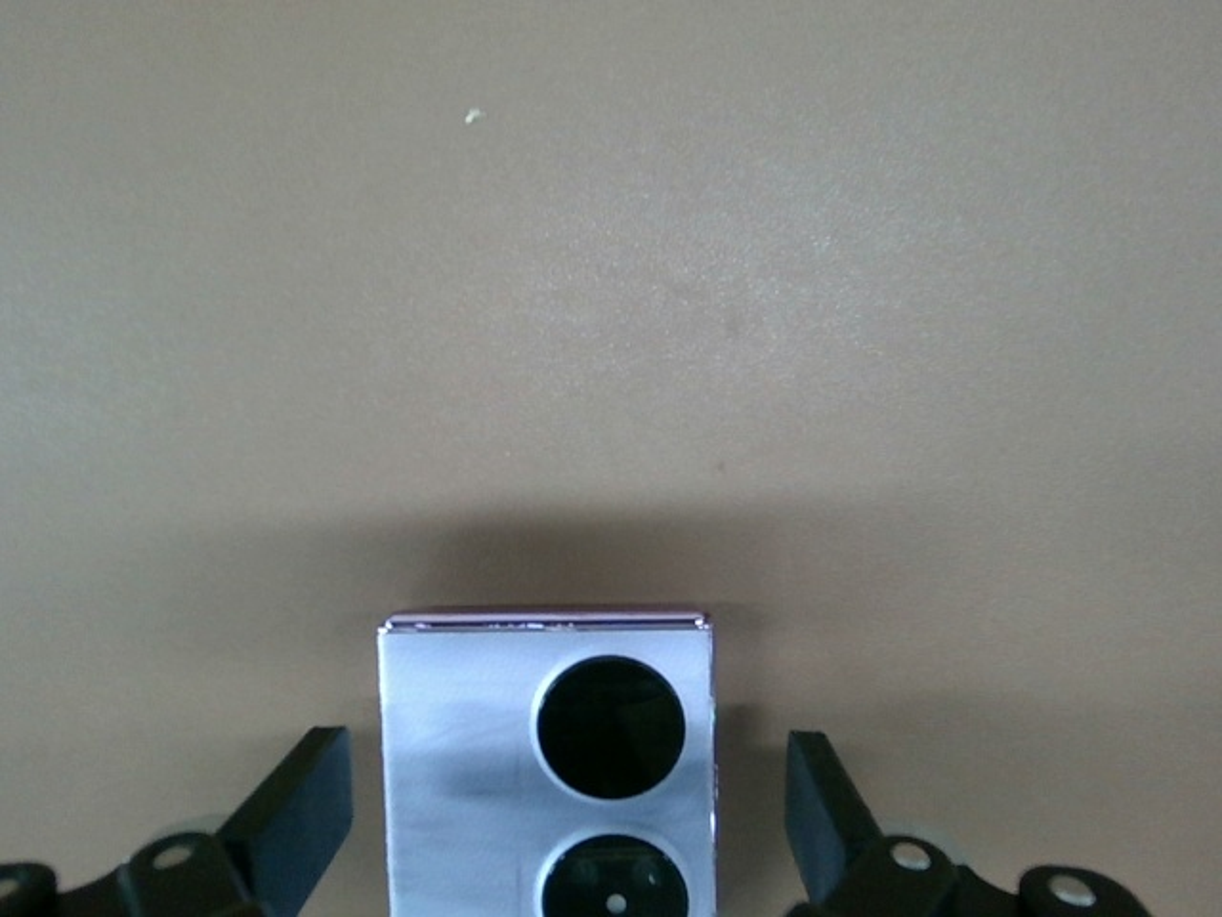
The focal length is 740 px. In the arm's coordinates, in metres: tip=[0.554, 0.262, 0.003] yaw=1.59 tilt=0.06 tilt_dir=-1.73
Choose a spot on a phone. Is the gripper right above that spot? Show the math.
Phone: pixel (548, 768)
Going straight down, the gripper lands at: (570, 746)
Offset right in the image ≈ -0.004 m
Offset up in the image ≈ -0.004 m
Image right, in the arm's axes = (cos(yaw), sin(yaw)) = (cos(1.59), sin(1.59)) = (-0.019, 1.000)
Image up, in the arm's axes = (-sin(yaw), cos(yaw)) = (-1.000, -0.019)
Move = offset right × image right + offset up × image up = -0.004 × (-0.019, 1.000) + (-0.004) × (-1.000, -0.019) = (0.004, -0.004) m
Target = tip + move = (0.554, 0.262) + (0.004, -0.004) = (0.558, 0.258) m
Distance to move = √(0.004² + (-0.004)²) = 0.006 m
Lined up (within 0.02 m)? 0.006 < 0.02, so yes
